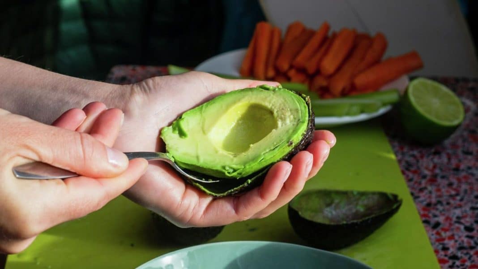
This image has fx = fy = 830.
Q: Size comparison between the avocado half @ <239, 136> and the metal spoon @ <65, 174>, please. Which is bigger?
A: The metal spoon, at its longest.
Q: Determine the length of the white plate @ <233, 67>.
A: close to 21.9 cm
Q: Could you tell me whether the carrot stick @ <387, 71> would fit into a gap 1.3 cm wide? (yes/no)
A: No.
Q: how wide is the avocado half @ <239, 136>, more than 4 cm? (yes/no)
A: Yes.
Q: Please check if the celery stick @ <343, 106>'s width goes beyond 2.8 cm. (yes/no)
A: No.
